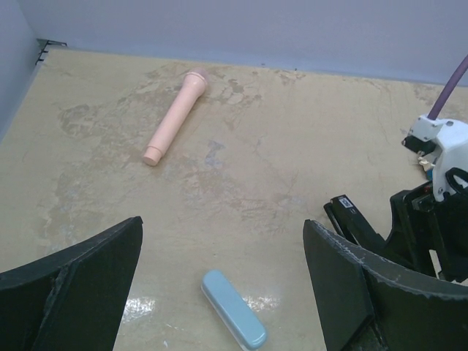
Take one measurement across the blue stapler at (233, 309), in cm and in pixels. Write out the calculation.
True size: about 3.6 cm
Edges: (221, 318), (245, 301)
Size in pixels = sqrt((245 - 221)^2 + (318 - 301)^2) = 29 px
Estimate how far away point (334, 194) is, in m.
0.499
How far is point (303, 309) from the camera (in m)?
0.386
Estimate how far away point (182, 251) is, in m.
0.405
